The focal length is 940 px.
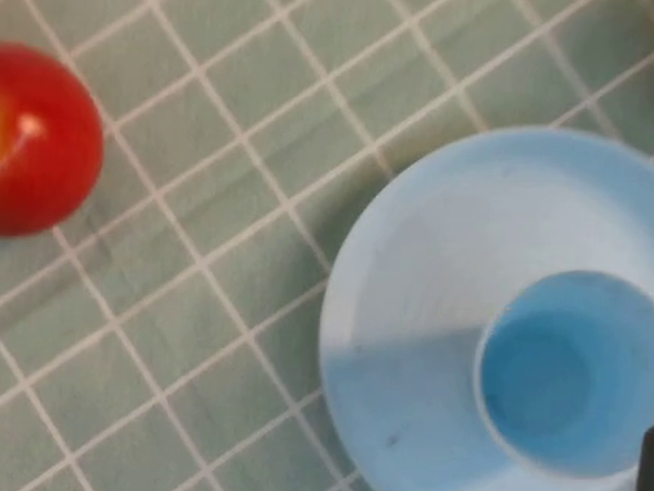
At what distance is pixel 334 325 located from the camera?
17.21 inches

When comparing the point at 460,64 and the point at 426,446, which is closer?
the point at 426,446

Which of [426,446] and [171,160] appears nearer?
[426,446]

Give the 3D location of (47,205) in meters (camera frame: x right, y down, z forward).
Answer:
(-0.120, -0.017, 0.413)

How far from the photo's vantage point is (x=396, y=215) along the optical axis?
44.5 centimetres

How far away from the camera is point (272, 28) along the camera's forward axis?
475mm

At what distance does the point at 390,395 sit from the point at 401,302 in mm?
44

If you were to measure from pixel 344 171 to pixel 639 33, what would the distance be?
0.530 ft

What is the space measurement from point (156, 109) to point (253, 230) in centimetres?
7.9

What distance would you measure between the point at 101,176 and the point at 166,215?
0.124ft

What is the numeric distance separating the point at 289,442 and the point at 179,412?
0.175 ft

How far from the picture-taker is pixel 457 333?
0.439 m

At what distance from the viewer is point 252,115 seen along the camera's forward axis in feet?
1.536

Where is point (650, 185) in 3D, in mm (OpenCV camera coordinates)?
(151, -28, 440)

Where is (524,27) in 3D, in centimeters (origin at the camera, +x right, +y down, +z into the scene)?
(9.8, -10.9, 47.0)

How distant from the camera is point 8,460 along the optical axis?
444 millimetres

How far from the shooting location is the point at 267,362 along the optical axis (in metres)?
0.445

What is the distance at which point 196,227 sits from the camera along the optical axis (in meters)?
0.460

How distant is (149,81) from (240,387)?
0.158 meters

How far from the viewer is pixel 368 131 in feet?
1.521
